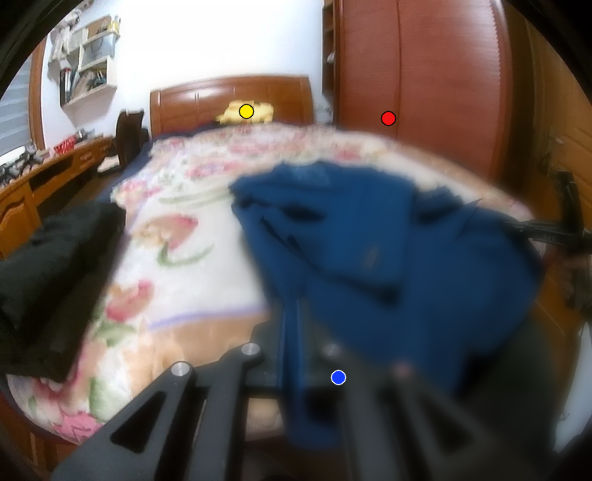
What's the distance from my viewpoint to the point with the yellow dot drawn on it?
154.7 cm.
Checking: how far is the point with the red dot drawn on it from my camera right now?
119.4 cm.
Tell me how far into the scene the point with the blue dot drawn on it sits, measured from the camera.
6.7 cm.
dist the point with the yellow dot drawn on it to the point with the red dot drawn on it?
106.6 cm.
